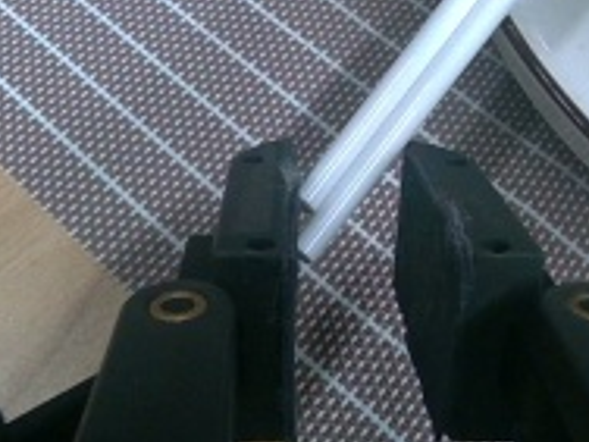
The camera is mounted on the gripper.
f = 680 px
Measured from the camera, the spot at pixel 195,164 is 5.3 in away.
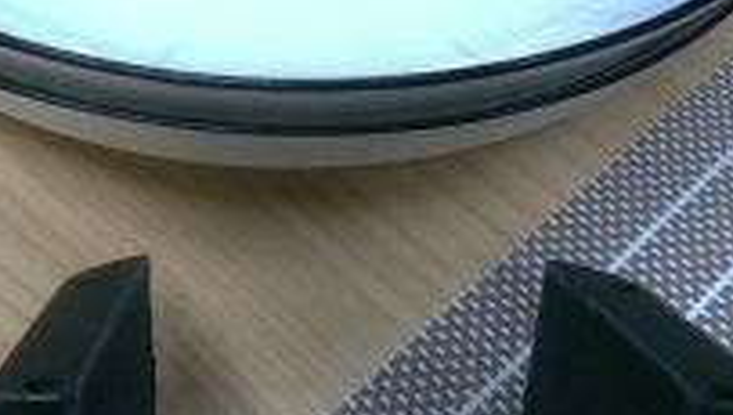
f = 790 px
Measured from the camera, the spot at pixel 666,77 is 6.0 in away.
